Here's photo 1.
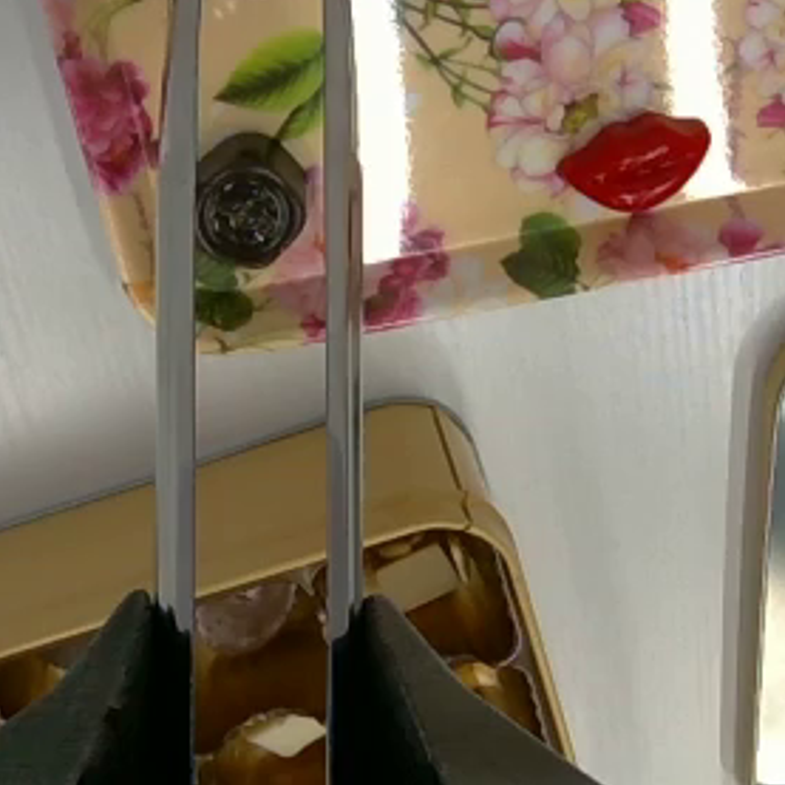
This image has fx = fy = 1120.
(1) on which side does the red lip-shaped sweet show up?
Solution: right
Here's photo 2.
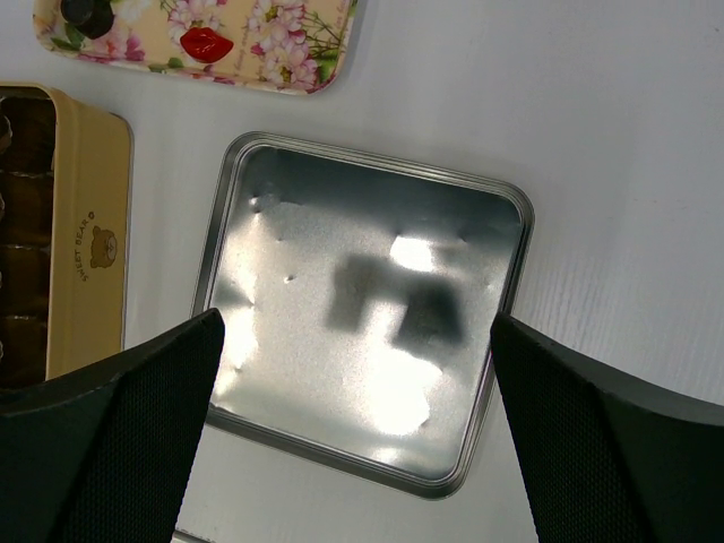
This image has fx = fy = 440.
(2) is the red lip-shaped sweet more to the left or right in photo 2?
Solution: left
